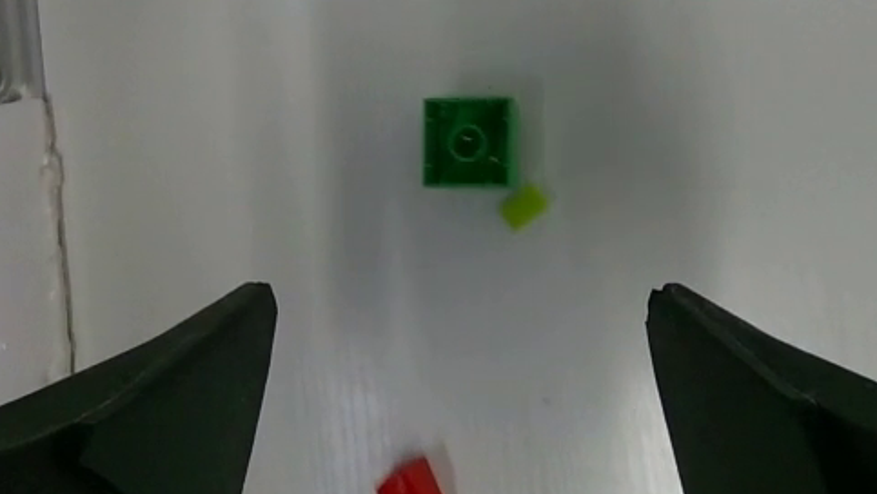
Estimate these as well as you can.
Say whether the green brick near (x=469, y=131) is less than 200 millimeters from the pincer tips.
(a) Yes
(b) No
a
